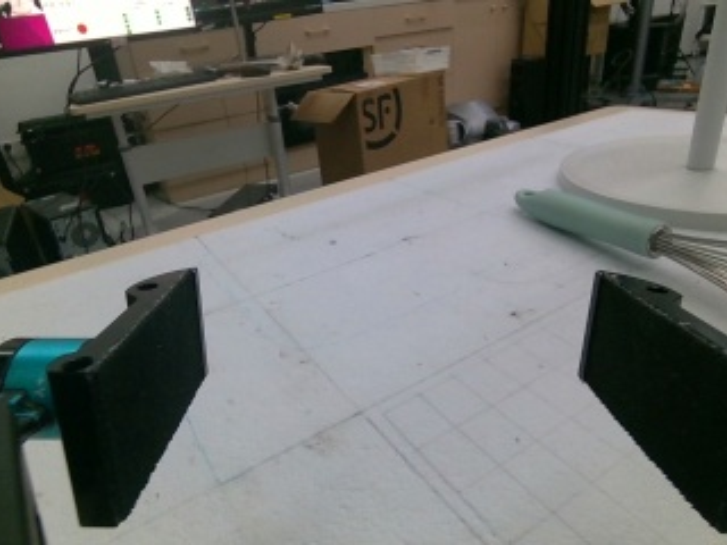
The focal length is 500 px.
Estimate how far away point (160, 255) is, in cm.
39.0
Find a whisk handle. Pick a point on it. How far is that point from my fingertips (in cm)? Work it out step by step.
Where the fingertips would meet: at (387, 305), depth ≈ 11.4 cm
Whisk handle: at (591, 223), depth ≈ 31.4 cm
Ahead = object depth − fingertip depth = 31.4 − 11.4 = 20.0 cm
Right of the fingertips ≈ 14.7 cm
Down from the fingertips ≈ -3.9 cm
Straight-line distance = √(ahead² + right² + down²) = √(20.0² + 14.7² + (-3.9)²) = 25.1 cm
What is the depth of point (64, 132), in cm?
237.8
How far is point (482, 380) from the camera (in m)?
0.22
